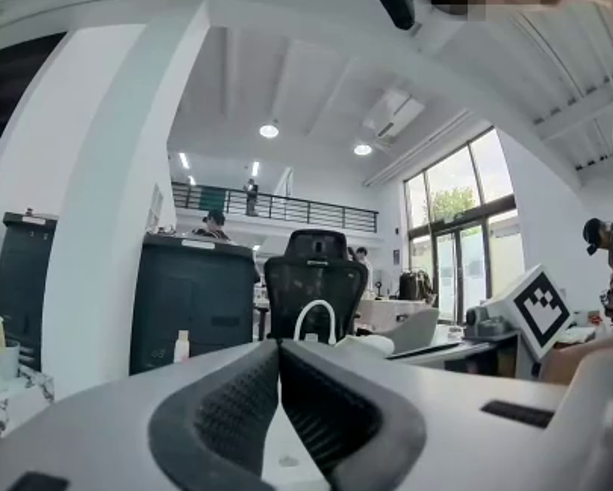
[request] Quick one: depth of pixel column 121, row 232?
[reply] 55.9 cm.
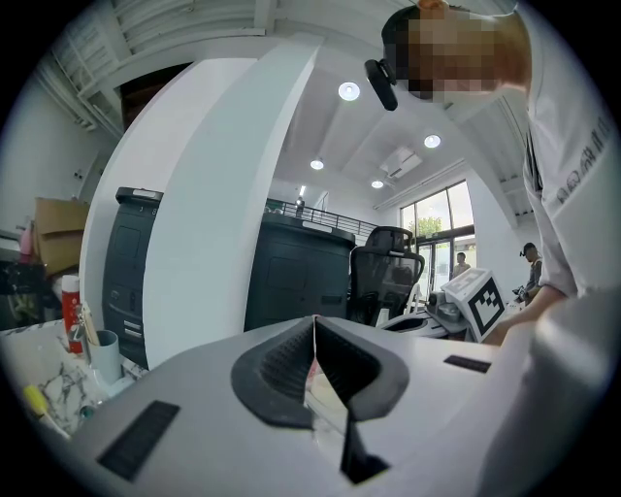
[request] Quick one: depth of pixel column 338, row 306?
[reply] 65.9 cm.
